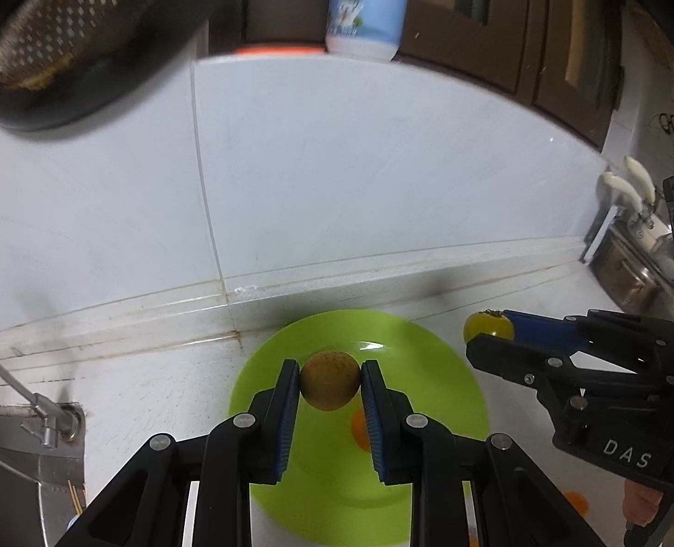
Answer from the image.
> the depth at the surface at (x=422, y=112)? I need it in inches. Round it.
8 in.
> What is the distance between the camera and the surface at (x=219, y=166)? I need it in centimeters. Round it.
I'd say 18 cm.
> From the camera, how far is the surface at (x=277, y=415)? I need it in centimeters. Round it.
About 8 cm from the camera.
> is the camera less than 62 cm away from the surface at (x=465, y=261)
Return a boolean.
true
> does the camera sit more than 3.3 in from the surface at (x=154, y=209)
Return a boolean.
true
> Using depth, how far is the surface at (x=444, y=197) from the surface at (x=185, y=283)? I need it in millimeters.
About 265 mm, straight-line.
